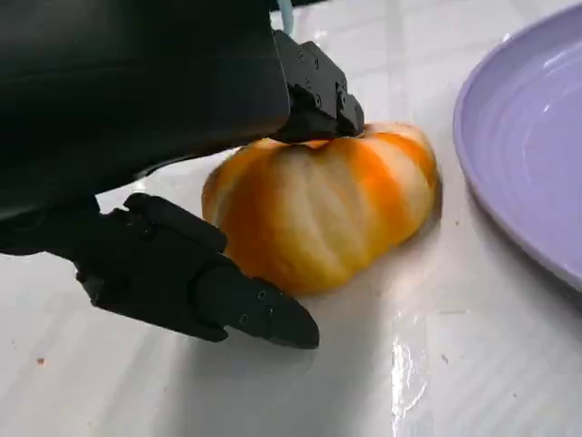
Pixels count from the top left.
I want to know how far pixel [382, 75] is from the camera. Answer in a sentence.
Answer:
Pixel [382, 75] is at a depth of 25 centimeters.
i need the depth for the plate at [523, 164]
Answer in a sentence.
Answer:
Along the camera's viewing axis, the plate at [523, 164] is 15 centimeters out.
What's the camera's distance to pixel [121, 197]? Answer in a sentence.
Answer:
The estimated depth of pixel [121, 197] from the camera is 26 centimeters.
For this image, determine the depth of pixel [225, 180]. Answer in a sentence.
Answer:
The z-distance from the camera to pixel [225, 180] is 15 centimeters.
If I'm looking through this camera, how far away is the roll at [318, 214]? Answer in a sentence.
Answer:
The distance from the camera to the roll at [318, 214] is 14 centimeters.
How far back from the lens is pixel [39, 285]? Answer in a sentence.
Answer:
Pixel [39, 285] sits 22 centimeters from the camera.
distance from camera to pixel [372, 195]? Answer in a sentence.
Answer:
Measured from the camera, pixel [372, 195] is 14 centimeters away.
